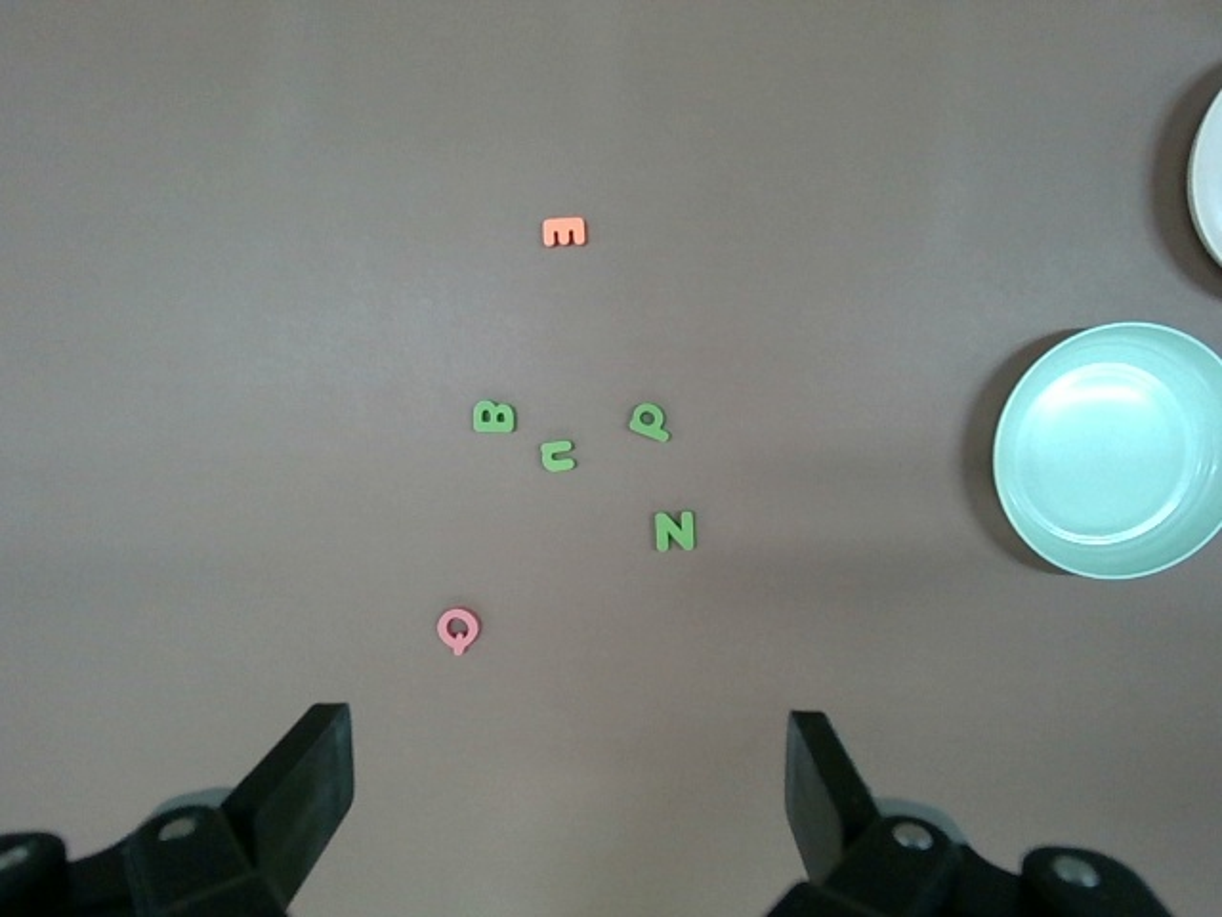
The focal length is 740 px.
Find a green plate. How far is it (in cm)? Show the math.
Position in the image: (1110, 428)
Edge pixels: (1107, 325), (1107, 577)
Size in the image = 577 − 325 = 252 px
Real size ≈ 19.7 cm
Distance = focal length × real size / size in the image = 740 × 19.7 / 252 = 57.8 cm
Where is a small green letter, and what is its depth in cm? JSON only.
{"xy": [669, 530], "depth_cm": 59.7}
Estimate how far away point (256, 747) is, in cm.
62.2
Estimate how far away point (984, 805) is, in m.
0.622
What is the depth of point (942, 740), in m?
0.616
